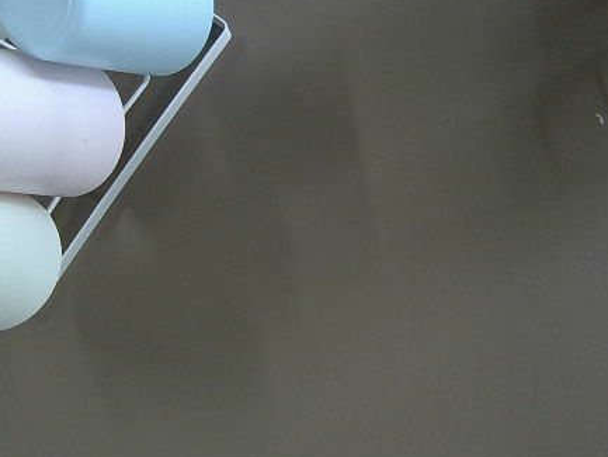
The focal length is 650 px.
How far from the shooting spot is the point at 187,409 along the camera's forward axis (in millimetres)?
409

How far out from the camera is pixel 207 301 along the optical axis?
1.363 feet

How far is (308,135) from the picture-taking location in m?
0.424

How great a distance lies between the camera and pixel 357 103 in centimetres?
42.4

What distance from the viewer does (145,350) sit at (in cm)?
41.4

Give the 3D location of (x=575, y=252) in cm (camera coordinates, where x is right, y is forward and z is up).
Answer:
(16.9, 40.5, -1.5)

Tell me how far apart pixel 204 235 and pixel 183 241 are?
1.4 cm

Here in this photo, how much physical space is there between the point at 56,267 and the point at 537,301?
280mm

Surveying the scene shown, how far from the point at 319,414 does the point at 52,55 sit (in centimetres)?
25.3

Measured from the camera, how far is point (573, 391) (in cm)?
39.6

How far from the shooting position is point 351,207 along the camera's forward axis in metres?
0.417

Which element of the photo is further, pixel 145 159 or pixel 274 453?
pixel 145 159

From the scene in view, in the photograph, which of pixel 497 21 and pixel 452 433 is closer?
pixel 452 433

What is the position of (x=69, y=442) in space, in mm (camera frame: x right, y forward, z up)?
(-146, 410, -133)

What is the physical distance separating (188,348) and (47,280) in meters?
0.113

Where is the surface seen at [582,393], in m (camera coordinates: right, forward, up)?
(0.169, 0.396, -0.100)

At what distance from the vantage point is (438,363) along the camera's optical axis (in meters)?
0.403

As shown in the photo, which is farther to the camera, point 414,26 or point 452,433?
point 414,26

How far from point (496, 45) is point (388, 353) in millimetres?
211

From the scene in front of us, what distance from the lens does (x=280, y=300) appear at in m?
0.413

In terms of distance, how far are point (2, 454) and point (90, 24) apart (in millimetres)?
281
